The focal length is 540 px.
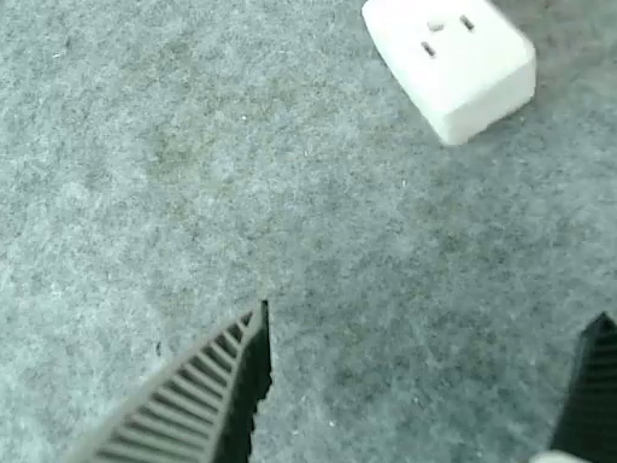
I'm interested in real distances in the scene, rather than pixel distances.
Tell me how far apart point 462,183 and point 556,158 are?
25 mm

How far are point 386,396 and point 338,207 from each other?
55 millimetres

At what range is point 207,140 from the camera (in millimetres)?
185

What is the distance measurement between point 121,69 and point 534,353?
0.171m

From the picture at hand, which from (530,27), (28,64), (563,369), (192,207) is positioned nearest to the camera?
(563,369)

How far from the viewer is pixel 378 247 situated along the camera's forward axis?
0.156m

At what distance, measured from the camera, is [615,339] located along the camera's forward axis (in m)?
0.098

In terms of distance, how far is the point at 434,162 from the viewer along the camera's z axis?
0.156 m

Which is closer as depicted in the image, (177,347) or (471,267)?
(471,267)

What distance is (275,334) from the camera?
0.161m

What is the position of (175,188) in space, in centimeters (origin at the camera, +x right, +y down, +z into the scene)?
(-4.5, -1.4, 18.5)

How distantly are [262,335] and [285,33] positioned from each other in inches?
4.52

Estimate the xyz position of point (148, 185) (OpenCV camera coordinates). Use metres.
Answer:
(-0.055, -0.016, 0.189)

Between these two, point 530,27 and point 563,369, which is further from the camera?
point 530,27

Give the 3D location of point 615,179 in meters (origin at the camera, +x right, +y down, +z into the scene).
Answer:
(0.079, -0.014, 0.138)

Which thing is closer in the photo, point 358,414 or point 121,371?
point 358,414

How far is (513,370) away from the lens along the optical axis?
0.137 metres

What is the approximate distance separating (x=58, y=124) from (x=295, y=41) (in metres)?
0.097

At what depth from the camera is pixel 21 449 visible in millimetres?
181

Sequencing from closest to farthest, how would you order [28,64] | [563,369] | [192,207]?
[563,369] → [192,207] → [28,64]

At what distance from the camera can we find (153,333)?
17.5cm

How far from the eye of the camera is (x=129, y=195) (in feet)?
0.624

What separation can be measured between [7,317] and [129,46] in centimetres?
10.7
